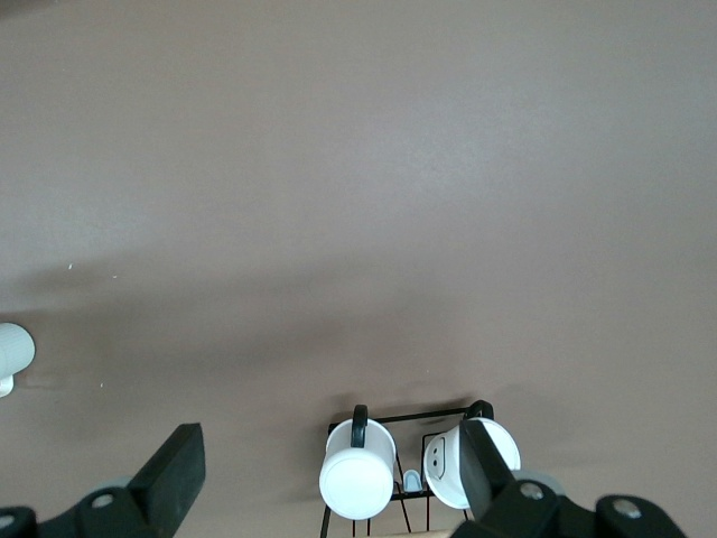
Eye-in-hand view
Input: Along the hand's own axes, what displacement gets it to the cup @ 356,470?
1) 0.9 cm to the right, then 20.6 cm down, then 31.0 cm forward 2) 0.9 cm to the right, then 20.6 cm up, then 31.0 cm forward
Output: 1)
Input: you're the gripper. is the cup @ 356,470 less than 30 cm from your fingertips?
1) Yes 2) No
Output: 2)
